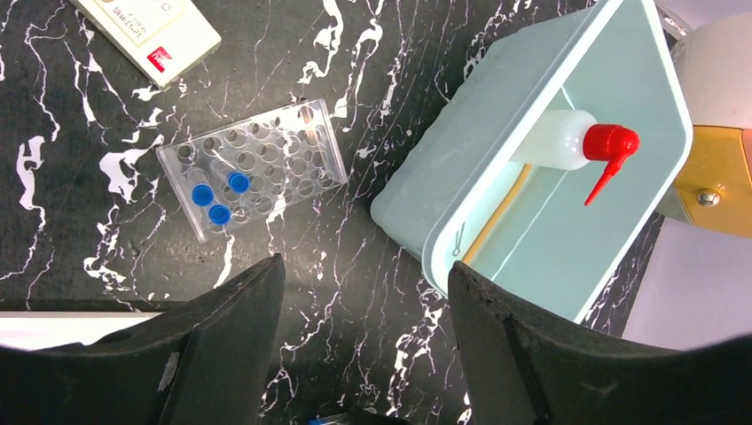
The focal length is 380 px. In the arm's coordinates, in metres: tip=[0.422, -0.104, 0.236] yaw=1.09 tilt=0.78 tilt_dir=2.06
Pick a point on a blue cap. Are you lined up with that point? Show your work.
Blue cap: pixel (202, 194)
Where the gripper would land if lowered vertically: (247, 182)
Error right in the image: about -0.043 m
Error up in the image: about 0.006 m (as if seen from straight overhead; perspective puts the point's pixel below the landing spot)
Image right, in the arm's axes = (cos(yaw), sin(yaw)) = (cos(1.09), sin(1.09)) = (0.462, 0.887)
Image up, in the arm's axes = (-sin(yaw), cos(yaw)) = (-0.887, 0.462)
Move = error right * image right + error up * image up = -0.043 * (0.462, 0.887) + 0.006 * (-0.887, 0.462) = (-0.025, -0.035) m
New position = tip + move = (0.422, -0.104) + (-0.025, -0.035) = (0.397, -0.139) m
Length of the move = sqrt((-0.025)^2 + (-0.035)^2) = 0.043 m
Lined up (within 0.02 m)? 0.043 >= 0.02, so no
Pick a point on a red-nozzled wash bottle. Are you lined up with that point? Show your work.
Red-nozzled wash bottle: pixel (567, 141)
Where the gripper would land if lowered vertically: (247, 182)
Error right in the image: about 0.277 m
Error up in the image: about 0.033 m
Image right, in the arm's axes = (cos(yaw), sin(yaw)) = (cos(1.09), sin(1.09)) = (0.462, 0.887)
Image up, in the arm's axes = (-sin(yaw), cos(yaw)) = (-0.887, 0.462)
Move = error right * image right + error up * image up = 0.277 * (0.462, 0.887) + 0.033 * (-0.887, 0.462) = (0.099, 0.261) m
New position = tip + move = (0.422, -0.104) + (0.099, 0.261) = (0.521, 0.157) m
Length of the move = sqrt(0.099^2 + 0.261^2) = 0.279 m
Lined up (within 0.02 m)? 0.279 >= 0.02, so no
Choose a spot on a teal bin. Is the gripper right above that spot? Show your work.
Teal bin: pixel (565, 52)
Where the gripper would land if lowered vertically: (247, 182)
Error right in the image: about 0.206 m
Error up in the image: about 0.101 m
Image right, in the arm's axes = (cos(yaw), sin(yaw)) = (cos(1.09), sin(1.09)) = (0.462, 0.887)
Image up, in the arm's axes = (-sin(yaw), cos(yaw)) = (-0.887, 0.462)
Move = error right * image right + error up * image up = 0.206 * (0.462, 0.887) + 0.101 * (-0.887, 0.462) = (0.006, 0.229) m
New position = tip + move = (0.422, -0.104) + (0.006, 0.229) = (0.428, 0.125) m
Length of the move = sqrt(0.006^2 + 0.229^2) = 0.229 m
Lined up (within 0.02 m)? 0.229 >= 0.02, so no
